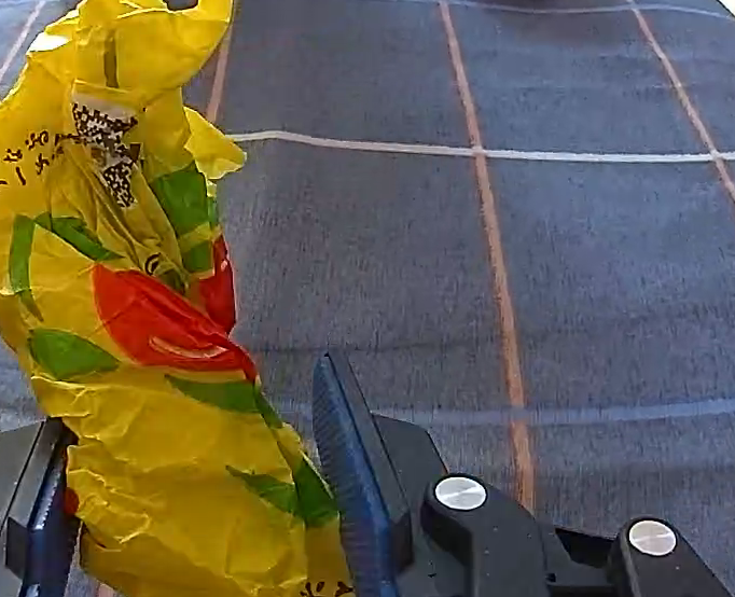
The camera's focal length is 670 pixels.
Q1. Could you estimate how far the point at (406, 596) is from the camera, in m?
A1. Approximately 0.072m

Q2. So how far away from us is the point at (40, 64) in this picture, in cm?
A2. Approximately 9.3cm

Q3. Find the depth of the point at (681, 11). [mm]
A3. Approximately 265mm

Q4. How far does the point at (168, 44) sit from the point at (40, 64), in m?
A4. Approximately 0.022m

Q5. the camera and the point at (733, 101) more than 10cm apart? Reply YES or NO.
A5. YES

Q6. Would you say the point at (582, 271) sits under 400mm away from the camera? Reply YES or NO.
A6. YES

